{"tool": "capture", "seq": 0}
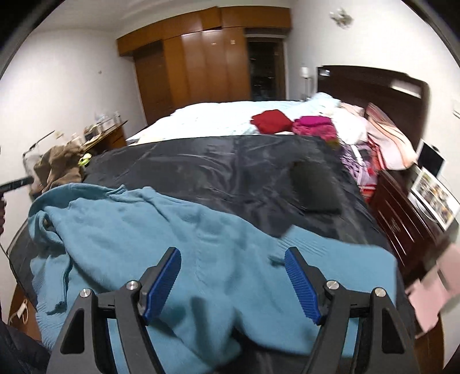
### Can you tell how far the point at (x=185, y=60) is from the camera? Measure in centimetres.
about 246.4 centimeters

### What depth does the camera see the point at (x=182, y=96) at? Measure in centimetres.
about 295.6 centimeters

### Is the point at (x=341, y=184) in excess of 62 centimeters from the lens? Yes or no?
no

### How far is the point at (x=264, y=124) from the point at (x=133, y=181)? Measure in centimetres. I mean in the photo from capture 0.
about 93.6 centimeters

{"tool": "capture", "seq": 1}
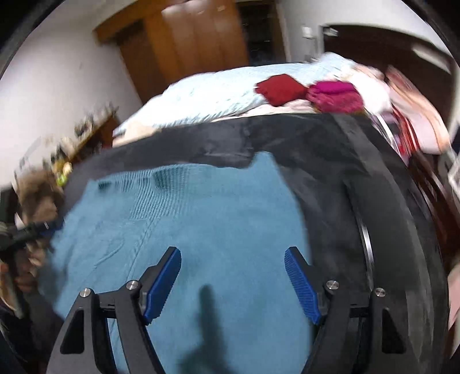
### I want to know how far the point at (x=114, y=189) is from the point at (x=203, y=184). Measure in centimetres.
about 20.1 centimeters

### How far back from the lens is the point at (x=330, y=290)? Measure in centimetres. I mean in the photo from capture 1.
about 6.8 centimeters

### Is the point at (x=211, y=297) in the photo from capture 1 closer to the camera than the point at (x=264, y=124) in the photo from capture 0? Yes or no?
yes

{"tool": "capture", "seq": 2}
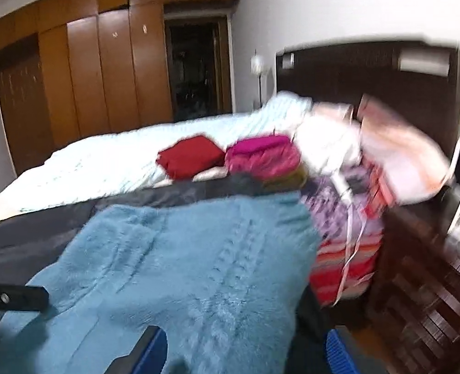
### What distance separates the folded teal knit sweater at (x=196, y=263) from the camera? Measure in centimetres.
about 19.8 centimeters

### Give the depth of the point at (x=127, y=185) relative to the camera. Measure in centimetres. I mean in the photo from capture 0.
about 43.4 centimeters

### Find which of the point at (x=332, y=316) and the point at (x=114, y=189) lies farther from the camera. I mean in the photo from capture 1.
the point at (x=114, y=189)

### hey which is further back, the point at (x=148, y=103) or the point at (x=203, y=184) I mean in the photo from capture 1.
the point at (x=148, y=103)

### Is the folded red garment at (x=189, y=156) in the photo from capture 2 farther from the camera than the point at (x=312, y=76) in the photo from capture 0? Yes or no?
no

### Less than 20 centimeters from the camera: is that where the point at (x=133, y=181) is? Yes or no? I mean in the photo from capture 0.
no

